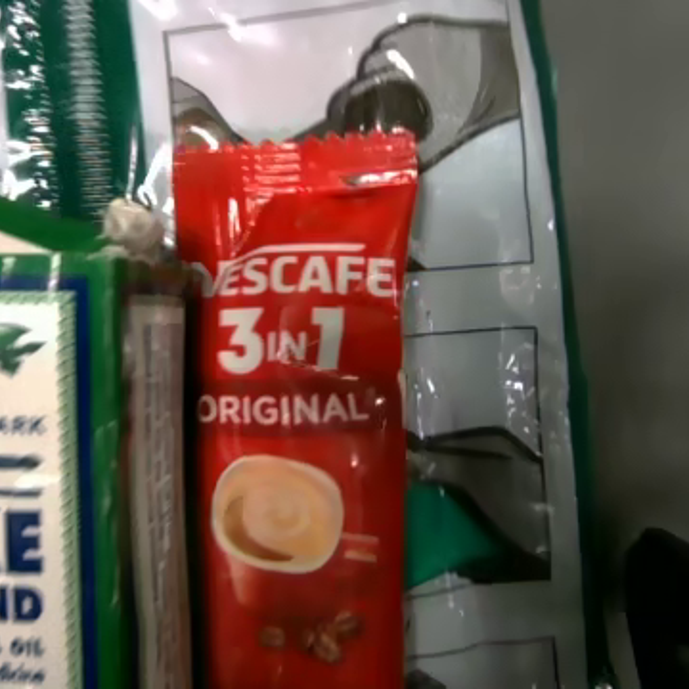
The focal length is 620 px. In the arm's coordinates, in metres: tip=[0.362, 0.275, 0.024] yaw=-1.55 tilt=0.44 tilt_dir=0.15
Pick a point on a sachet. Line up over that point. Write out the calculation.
Sachet: pixel (299, 400)
Where the gripper would land: (302, 565)
Offset right in the image ≈ 0.000 m
Offset up in the image ≈ 0.027 m
Image right, in the arm's axes = (cos(yaw), sin(yaw)) = (cos(-1.55), sin(-1.55)) = (0.021, -1.000)
Image up, in the arm's axes = (-sin(yaw), cos(yaw)) = (1.000, 0.021)
Move = offset right · image right + offset up · image up = 0.000 · (0.021, -1.000) + 0.027 · (1.000, 0.021) = (0.027, 0.001) m
Target = tip + move = (0.362, 0.275) + (0.027, 0.001) = (0.389, 0.276) m
Distance to move = √(0.027² + 0.001²) = 0.027 m
Lined up already (within 0.02 m)? 0.027 ≥ 0.02, so no
